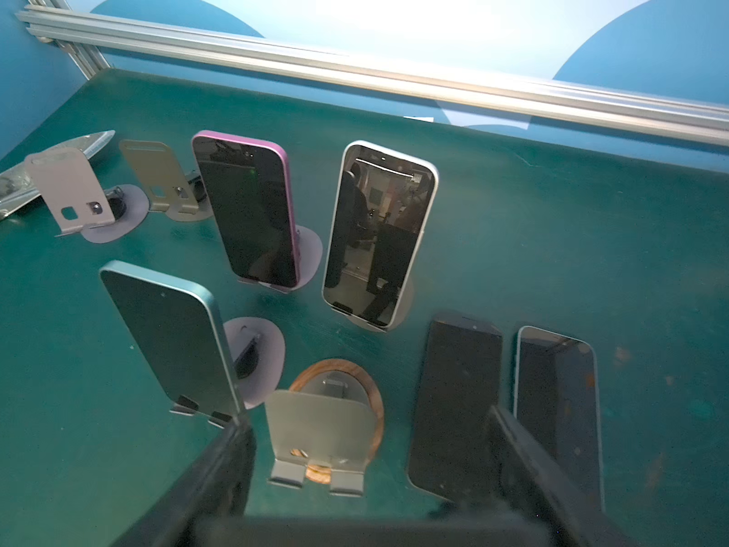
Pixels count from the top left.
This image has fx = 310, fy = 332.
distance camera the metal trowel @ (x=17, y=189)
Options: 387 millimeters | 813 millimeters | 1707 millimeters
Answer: 387 millimeters
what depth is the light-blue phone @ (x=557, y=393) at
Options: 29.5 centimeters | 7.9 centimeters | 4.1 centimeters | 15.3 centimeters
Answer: 29.5 centimeters
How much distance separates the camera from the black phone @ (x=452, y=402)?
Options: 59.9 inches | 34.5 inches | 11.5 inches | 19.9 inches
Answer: 11.5 inches
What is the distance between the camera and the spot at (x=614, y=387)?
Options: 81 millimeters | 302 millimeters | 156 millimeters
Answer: 302 millimeters
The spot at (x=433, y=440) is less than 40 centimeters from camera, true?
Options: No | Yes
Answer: Yes
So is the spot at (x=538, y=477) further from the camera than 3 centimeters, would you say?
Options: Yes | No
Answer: Yes
